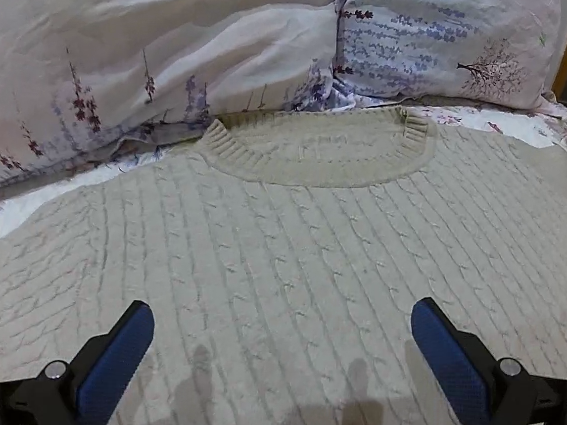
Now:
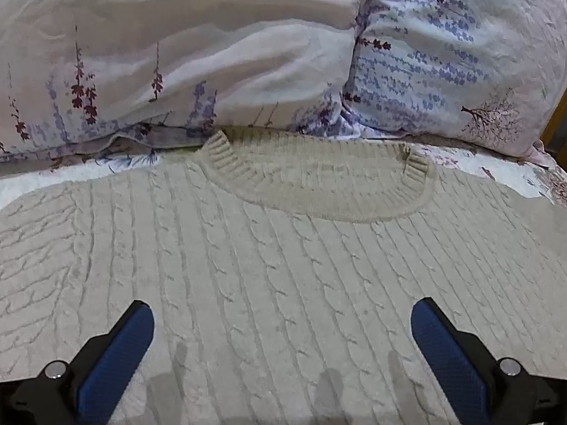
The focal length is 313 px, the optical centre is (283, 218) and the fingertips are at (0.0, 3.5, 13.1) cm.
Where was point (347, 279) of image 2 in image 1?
[345, 241]
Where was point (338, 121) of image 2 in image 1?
[331, 94]
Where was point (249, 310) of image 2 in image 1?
[249, 277]
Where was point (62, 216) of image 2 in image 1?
[79, 216]
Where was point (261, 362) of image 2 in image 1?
[261, 324]
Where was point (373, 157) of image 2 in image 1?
[371, 124]
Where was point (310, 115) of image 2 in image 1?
[302, 93]
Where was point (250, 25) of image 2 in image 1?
[228, 17]
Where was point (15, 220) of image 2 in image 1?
[38, 226]
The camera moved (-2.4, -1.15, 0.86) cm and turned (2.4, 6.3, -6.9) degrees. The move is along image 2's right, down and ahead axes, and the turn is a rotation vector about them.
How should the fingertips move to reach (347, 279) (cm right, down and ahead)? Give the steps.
Match in image 1: (345, 241)
Lens distortion: small
Without the rotation = (345, 241) rotated by (-2.4, -6.3, 6.9) degrees = (306, 259)
Shift in x = 306 - 347 = -41 px
Pixels from centre = 306 - 283 = 23 px
Depth = (focal length · move right - pixels from centre · move ahead) / shift = (313 · (-2.4) - 23 · 0.86) / (-41) = (-751.2 - 19.78) / (-41) = -770.98 / (-41) = 18.8 cm
Right of the camera ≈ 4.0 cm
Down from the camera ≈ 3.7 cm
From the fingertips = (right, down, depth) - fingertips = (4.0, 3.7, 18.8) - (0.0, 3.5, 13.1) = (4.0, 0.2, 5.7) cm
Between the fingers? no
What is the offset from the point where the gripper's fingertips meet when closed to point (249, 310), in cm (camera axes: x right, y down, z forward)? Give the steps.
Match in image 1: (249, 277)
Lens distortion: small
Without the rotation = (249, 277) rotated by (-2.4, -6.3, 6.9) degrees = (205, 285)
Shift in x = 205 - 249 = -44 px
Pixels from centre = 205 - 283 = -78 px
Depth = (focal length · move right - pixels from centre · move ahead) / shift = (313 · (-2.4) - (-78) · 0.86) / (-44) = (-751.2 - (-67.08)) / (-44) = -684.12 / (-44) = 15.5 cm
Right of the camera = (x - centre x) · depth / focal length = (249 - 283) · 15.5 / 313 = -1.7 cm
Down from the camera = (y - centre y) · depth / focal length = (310 - 218) · 15.5 / 313 = 4.6 cm
From the fingertips = (right, down, depth) - fingertips = (-1.7, 4.6, 15.5) - (0.0, 3.5, 13.1) = (-1.7, 1.1, 2.4) cm
Between the fingers? no
